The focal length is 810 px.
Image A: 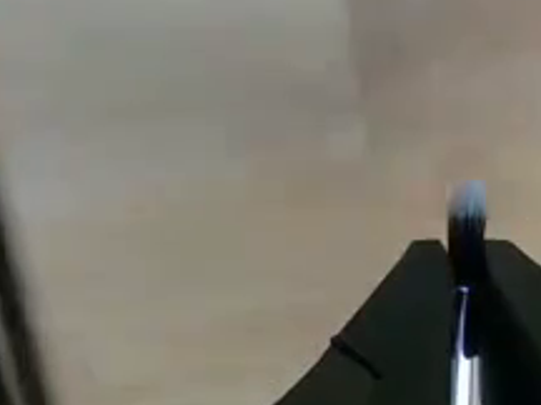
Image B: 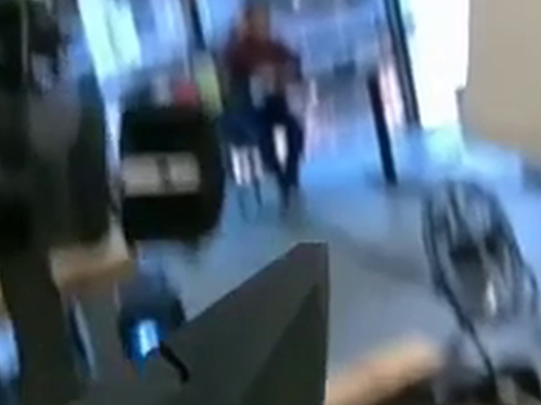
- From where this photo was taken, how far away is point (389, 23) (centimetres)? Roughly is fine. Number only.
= 505
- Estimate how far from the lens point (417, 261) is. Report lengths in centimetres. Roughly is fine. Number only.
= 367
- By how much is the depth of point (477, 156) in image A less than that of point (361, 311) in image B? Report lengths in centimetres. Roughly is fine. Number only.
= 310
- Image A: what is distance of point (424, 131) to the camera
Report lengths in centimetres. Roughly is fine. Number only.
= 17
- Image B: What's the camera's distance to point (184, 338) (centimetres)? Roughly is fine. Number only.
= 8
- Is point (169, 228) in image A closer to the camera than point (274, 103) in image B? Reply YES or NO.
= YES
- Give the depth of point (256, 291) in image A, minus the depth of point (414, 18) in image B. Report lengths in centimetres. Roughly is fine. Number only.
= -488
